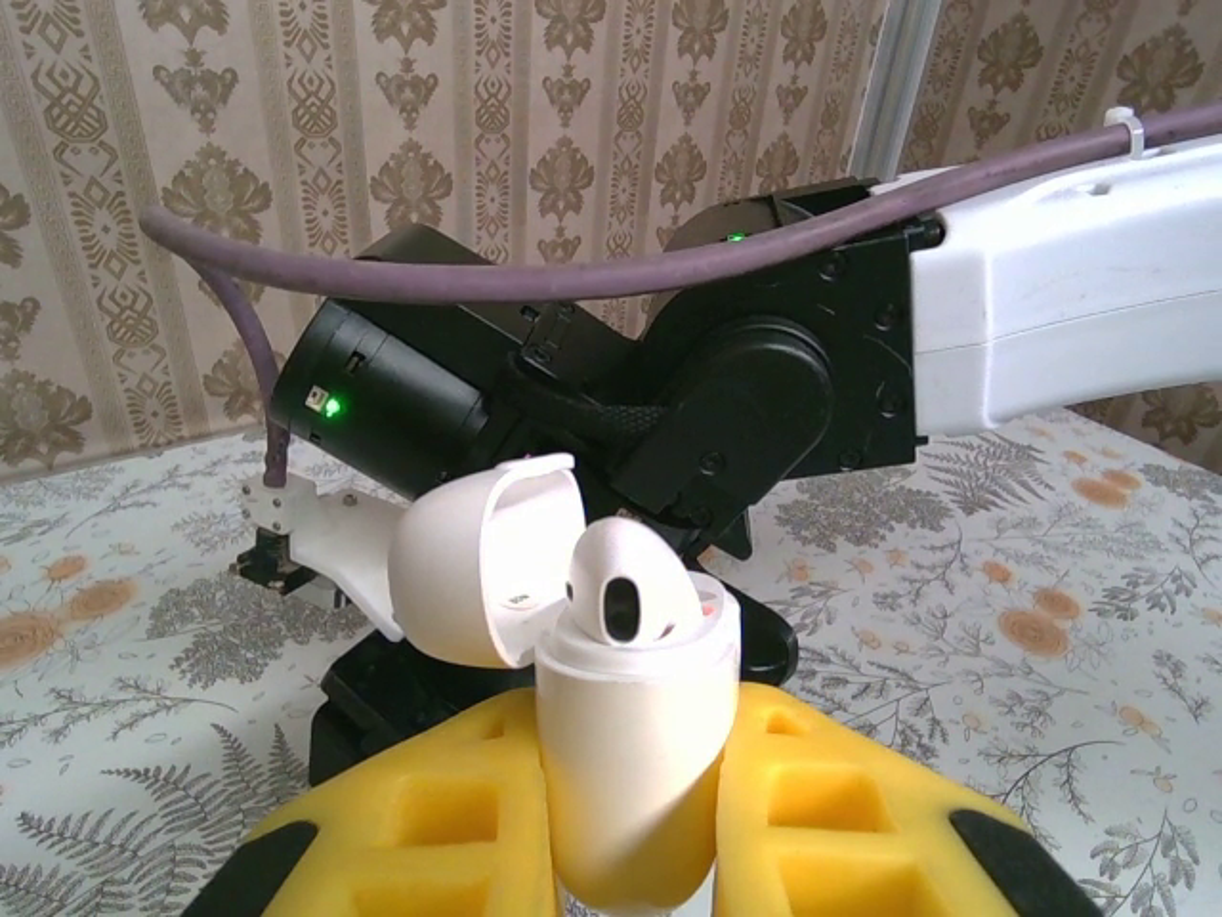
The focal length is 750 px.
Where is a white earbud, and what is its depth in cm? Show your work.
Pixel: (634, 593)
Opposite edges: (634, 522), (634, 644)
Size in the image = 644 - 522 = 122 px
Actual size ≈ 1.2 cm
Distance = focal length · actual size / size in the image = 750 · 1.2 / 122 = 7.4 cm
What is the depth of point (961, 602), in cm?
46.6
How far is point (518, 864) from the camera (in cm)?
5.7
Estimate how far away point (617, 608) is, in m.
0.07
